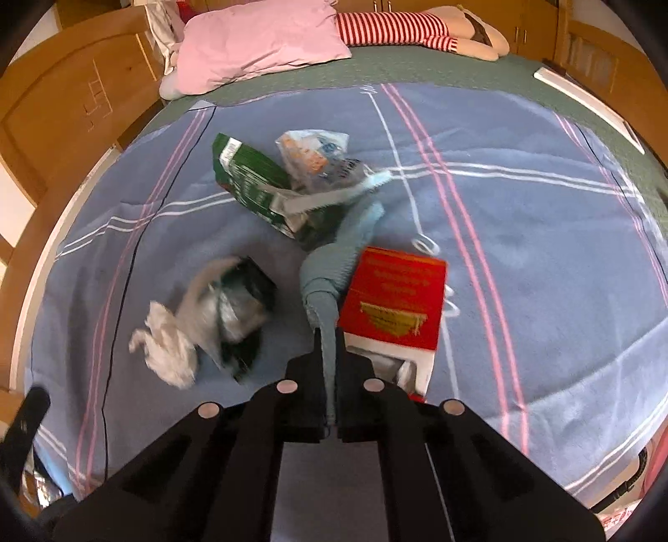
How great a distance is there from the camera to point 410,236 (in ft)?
0.62

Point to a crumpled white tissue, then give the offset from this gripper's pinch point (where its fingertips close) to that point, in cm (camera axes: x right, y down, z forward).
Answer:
[168, 346], offset (-10.1, 1.0, 0.2)

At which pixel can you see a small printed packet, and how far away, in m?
(310,152), 0.222 m

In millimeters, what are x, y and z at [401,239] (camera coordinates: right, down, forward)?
(54, -24, 189)

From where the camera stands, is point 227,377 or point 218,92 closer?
point 227,377

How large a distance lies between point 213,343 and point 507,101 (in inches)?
22.24

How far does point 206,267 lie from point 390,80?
18.79 inches

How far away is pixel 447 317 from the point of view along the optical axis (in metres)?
0.15

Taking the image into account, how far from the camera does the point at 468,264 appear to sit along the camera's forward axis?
17.1cm

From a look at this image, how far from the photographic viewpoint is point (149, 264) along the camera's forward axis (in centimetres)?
21.3

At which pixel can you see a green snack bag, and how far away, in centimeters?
(250, 184), 19.2 centimeters

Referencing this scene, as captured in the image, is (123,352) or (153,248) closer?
(123,352)

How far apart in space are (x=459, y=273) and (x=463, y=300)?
0.02 m

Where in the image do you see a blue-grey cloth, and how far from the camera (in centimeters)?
(334, 267), 14.8 centimeters

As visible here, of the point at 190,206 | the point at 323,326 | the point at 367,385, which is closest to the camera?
the point at 367,385

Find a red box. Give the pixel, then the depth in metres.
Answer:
(395,300), 0.134 metres

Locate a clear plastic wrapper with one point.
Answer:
[233,309]

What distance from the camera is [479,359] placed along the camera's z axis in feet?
0.45

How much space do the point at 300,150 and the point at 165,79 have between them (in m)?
0.81

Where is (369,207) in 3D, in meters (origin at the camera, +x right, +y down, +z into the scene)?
(0.028, -0.046, 0.180)

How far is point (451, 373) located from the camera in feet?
0.44

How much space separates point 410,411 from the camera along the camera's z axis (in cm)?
6.4

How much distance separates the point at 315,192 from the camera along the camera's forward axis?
187mm
